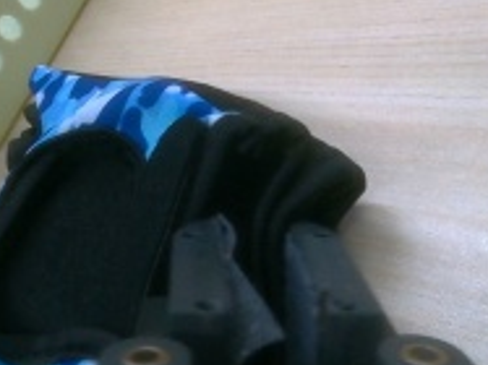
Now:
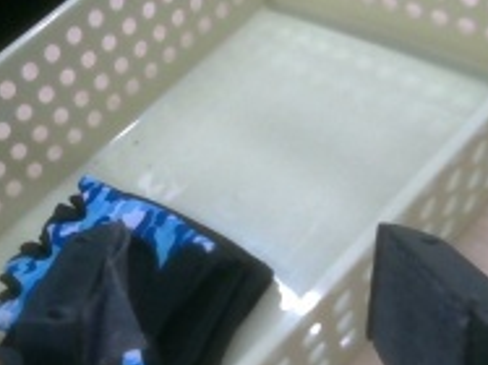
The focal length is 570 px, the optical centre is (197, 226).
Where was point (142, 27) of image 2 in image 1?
out of view
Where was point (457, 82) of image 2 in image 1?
out of view
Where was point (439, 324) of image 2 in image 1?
on the gripper
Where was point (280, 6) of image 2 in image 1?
out of view
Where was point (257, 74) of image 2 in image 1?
out of view
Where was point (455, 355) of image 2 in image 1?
on the gripper
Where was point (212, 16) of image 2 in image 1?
out of view
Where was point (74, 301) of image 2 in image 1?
on the gripper
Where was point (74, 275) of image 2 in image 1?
on the gripper
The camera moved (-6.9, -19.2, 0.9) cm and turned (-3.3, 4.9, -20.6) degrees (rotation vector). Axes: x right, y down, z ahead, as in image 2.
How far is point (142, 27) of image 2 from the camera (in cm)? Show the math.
Match in image 1: out of view, so can't triangulate
Depth ~ 32.3 cm
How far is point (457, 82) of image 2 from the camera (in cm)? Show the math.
Match in image 1: out of view, so can't triangulate
Depth ~ 28.6 cm
